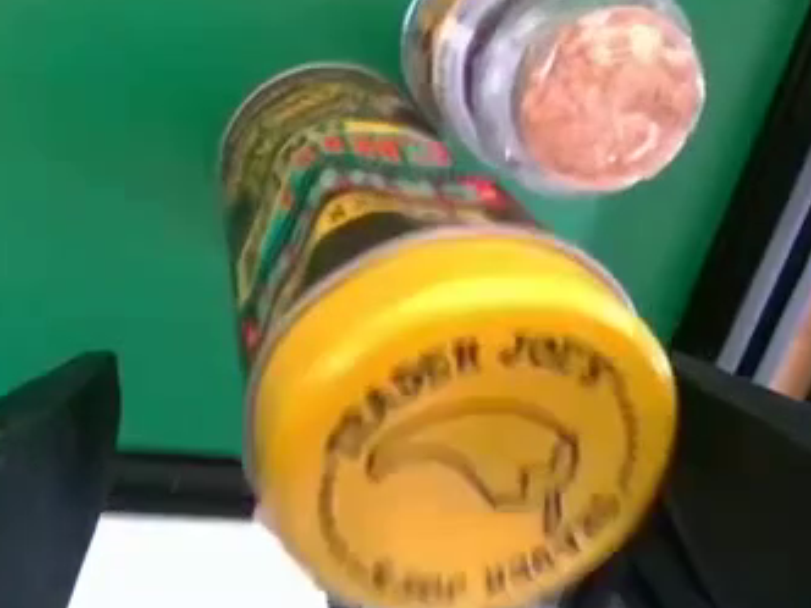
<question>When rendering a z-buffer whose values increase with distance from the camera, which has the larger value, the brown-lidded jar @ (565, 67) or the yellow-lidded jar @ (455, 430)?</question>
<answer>The brown-lidded jar</answer>
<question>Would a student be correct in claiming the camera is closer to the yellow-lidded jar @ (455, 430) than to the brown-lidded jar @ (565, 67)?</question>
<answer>Yes</answer>
